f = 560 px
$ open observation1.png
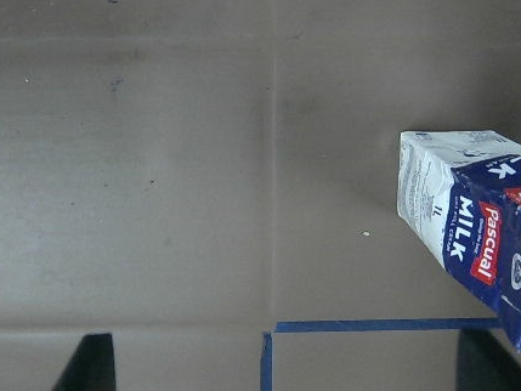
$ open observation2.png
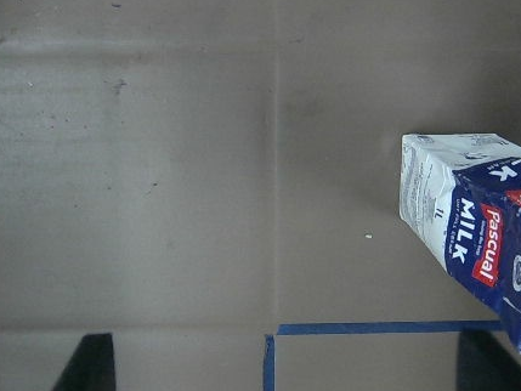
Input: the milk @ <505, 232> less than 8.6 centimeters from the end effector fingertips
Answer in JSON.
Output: {"estimate": false}
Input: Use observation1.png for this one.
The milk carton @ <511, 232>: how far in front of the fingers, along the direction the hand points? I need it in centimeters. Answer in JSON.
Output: {"estimate_cm": 12.5}
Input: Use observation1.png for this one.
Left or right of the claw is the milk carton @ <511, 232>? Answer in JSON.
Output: {"estimate": "right"}
